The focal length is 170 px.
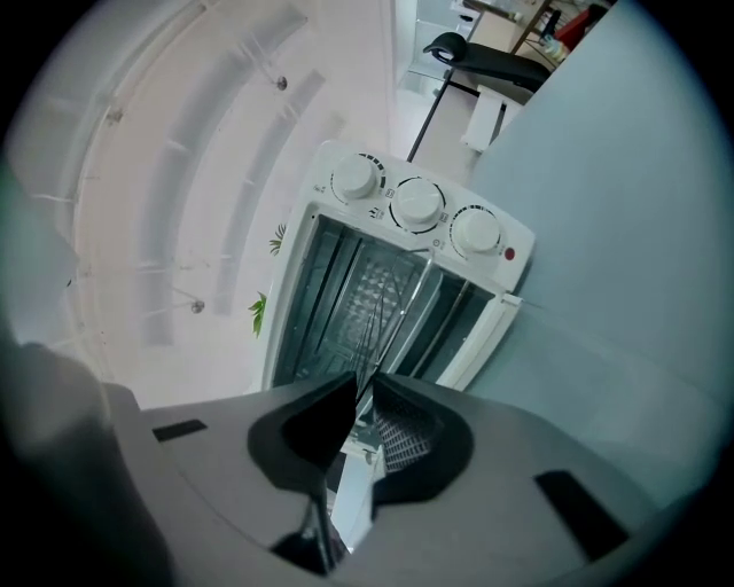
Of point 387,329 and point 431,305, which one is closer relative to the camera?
point 431,305

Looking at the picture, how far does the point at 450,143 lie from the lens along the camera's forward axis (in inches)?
21.72

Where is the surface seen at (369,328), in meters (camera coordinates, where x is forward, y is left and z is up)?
(0.453, -0.005, -0.101)

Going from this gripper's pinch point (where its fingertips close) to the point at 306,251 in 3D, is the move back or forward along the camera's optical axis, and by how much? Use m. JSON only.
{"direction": "forward", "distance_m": 0.077}

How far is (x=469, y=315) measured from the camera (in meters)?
0.214

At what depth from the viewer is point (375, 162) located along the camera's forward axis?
144mm

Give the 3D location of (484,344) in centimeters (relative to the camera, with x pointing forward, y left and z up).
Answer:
(15.5, -12.0, -5.6)

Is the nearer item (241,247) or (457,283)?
(457,283)

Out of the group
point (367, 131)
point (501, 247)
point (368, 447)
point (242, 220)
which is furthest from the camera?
point (367, 131)

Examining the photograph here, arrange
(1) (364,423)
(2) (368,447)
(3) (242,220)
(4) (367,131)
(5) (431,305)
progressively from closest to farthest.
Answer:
(5) (431,305) < (2) (368,447) < (1) (364,423) < (3) (242,220) < (4) (367,131)

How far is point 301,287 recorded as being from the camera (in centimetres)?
20.9

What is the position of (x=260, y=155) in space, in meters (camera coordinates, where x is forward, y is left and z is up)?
(2.293, 1.882, 2.381)

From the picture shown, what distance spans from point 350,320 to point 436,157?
0.709 metres

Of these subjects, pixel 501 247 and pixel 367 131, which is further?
pixel 367 131

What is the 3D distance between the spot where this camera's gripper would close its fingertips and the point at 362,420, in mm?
255

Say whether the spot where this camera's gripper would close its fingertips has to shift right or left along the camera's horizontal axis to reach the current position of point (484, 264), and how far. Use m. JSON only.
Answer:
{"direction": "right", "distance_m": 0.121}

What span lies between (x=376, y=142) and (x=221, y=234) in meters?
3.606

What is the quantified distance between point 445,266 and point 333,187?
5.36 inches

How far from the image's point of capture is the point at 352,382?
0.098 metres

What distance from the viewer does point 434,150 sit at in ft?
1.871

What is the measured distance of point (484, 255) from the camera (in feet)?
0.487

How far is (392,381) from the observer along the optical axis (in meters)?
0.092

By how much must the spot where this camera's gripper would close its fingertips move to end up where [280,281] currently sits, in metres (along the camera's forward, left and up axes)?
(0.077, 0.092, 0.063)

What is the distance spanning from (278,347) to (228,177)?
127.44 inches

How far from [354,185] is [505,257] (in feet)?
0.530

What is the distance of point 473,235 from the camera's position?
14.0 centimetres

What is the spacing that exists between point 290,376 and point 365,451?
0.190m
